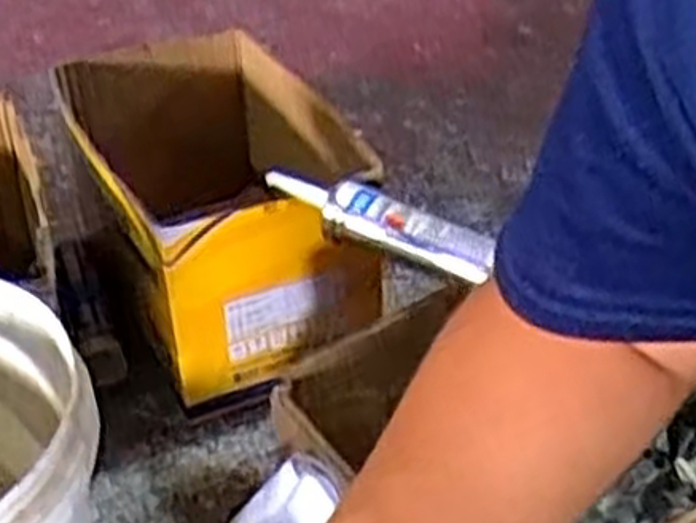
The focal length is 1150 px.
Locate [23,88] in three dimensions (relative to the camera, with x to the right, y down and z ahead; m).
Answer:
(-0.519, -0.276, 1.827)

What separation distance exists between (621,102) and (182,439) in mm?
851

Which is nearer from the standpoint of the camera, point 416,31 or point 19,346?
point 19,346

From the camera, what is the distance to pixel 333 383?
92.9 centimetres

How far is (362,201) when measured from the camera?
3.201ft

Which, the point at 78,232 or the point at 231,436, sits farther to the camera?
the point at 78,232

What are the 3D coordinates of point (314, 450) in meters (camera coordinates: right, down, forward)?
(-0.025, 0.141, 0.857)

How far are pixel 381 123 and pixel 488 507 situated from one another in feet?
3.927

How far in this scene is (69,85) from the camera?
49.84 inches

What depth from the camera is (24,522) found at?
0.649 m

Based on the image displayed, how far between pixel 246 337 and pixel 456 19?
3.016 ft

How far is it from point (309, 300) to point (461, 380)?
633 mm

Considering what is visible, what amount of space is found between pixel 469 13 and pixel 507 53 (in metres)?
0.135

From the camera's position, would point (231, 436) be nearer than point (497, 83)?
Yes

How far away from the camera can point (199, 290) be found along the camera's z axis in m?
1.034

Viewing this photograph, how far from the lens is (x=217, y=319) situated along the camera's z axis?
105.8cm

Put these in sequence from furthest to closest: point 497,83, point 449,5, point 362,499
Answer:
point 449,5
point 497,83
point 362,499

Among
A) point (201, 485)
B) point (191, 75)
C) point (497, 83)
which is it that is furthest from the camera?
point (497, 83)

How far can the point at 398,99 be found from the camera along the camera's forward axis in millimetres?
1666

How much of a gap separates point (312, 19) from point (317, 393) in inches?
43.68

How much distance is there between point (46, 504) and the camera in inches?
26.18

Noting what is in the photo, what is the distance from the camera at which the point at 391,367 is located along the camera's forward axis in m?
0.966

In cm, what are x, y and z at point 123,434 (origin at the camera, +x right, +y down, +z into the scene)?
(-22.2, 17.1, 113.0)
